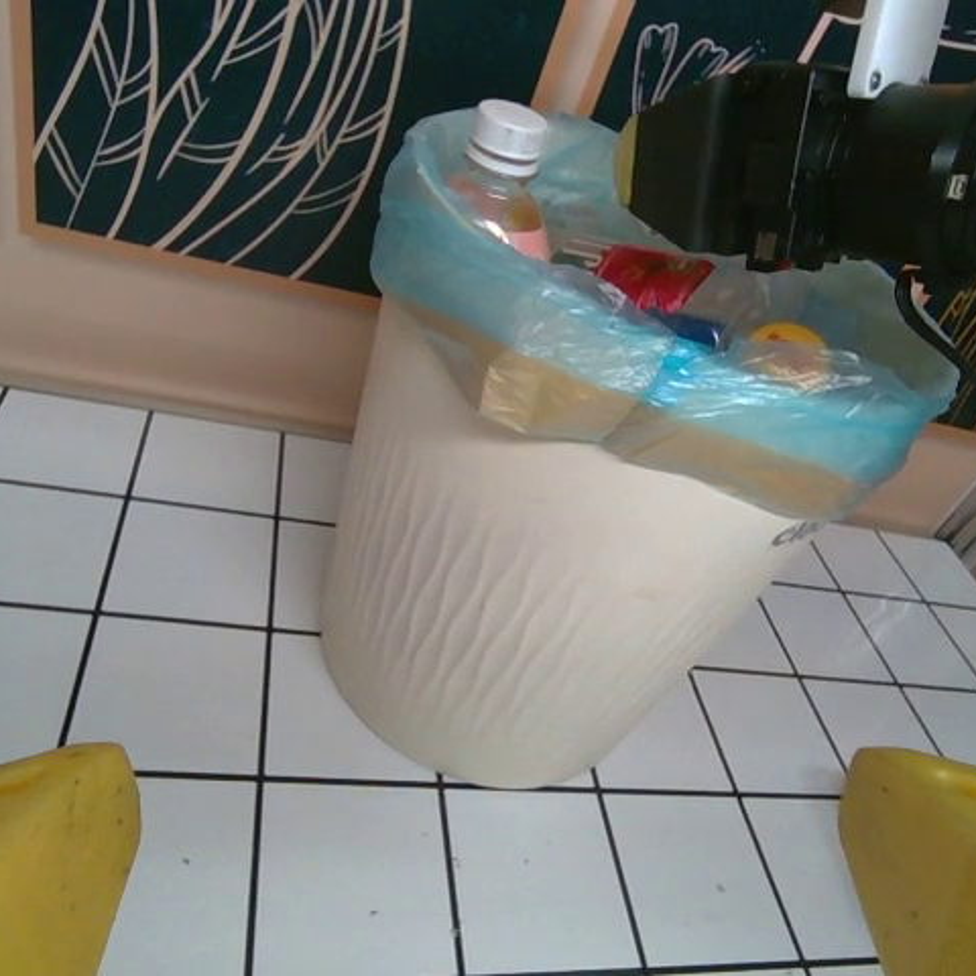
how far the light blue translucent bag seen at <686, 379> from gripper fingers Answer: Approximately 193 mm
